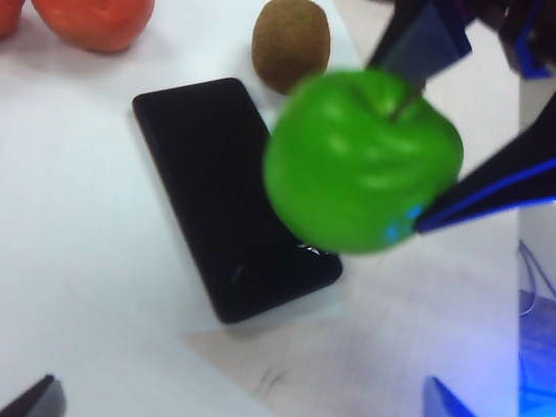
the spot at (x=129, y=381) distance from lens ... 0.240 metres.
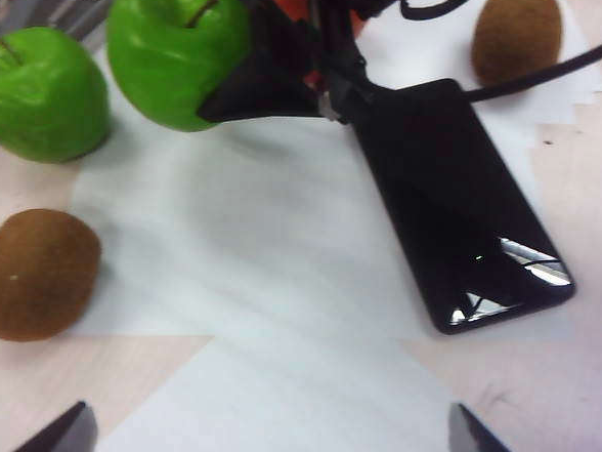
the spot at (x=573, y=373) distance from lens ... 0.238 metres.
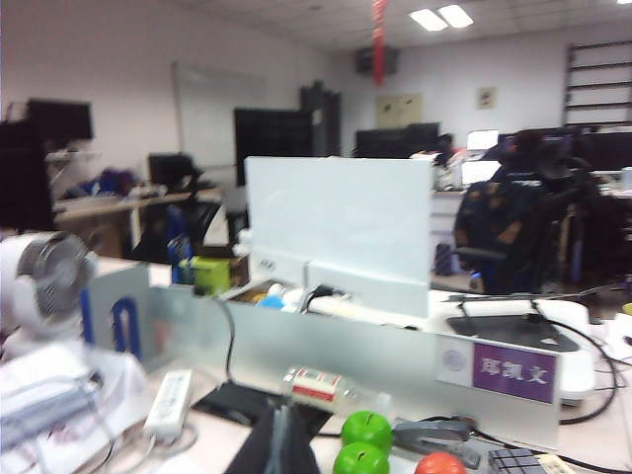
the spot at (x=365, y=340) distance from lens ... 0.830 metres.
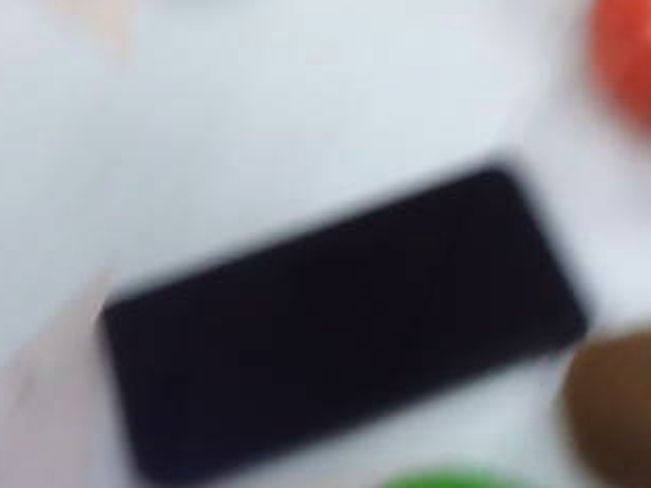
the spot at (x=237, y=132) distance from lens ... 0.407 metres.
